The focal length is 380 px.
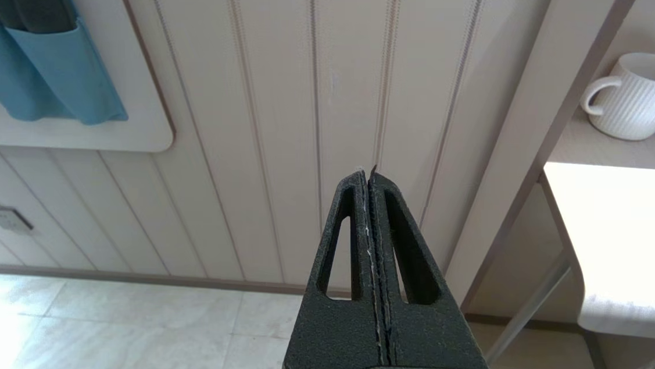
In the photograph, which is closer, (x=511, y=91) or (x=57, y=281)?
(x=511, y=91)

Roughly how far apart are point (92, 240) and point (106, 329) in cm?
24.5

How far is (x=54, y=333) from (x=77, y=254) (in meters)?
0.224

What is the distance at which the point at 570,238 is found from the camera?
16.11 inches

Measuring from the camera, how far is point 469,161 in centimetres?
71.2

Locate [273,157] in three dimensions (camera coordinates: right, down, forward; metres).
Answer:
(-0.105, -0.052, 0.744)

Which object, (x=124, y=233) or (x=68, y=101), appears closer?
(x=68, y=101)

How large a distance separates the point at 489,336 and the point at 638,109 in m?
0.770

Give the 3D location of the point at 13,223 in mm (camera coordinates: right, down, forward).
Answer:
(-796, 100, 964)

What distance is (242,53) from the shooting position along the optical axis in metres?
0.601

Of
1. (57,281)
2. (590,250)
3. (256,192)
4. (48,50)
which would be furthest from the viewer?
(57,281)

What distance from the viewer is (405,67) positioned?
59.5cm

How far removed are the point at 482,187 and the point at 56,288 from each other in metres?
1.195

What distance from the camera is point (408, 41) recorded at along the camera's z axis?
22.37 inches

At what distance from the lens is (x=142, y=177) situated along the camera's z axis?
805 mm

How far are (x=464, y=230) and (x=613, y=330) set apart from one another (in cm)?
42.6

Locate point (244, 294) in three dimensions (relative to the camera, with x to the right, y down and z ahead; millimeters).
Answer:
(-235, 314, 1072)

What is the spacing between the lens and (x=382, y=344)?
73 mm

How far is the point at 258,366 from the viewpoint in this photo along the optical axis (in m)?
0.925

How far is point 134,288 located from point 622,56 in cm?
121.0

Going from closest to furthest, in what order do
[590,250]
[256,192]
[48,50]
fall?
[590,250] < [48,50] < [256,192]

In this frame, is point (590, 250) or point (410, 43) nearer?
point (590, 250)

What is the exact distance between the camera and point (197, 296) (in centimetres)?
106.5
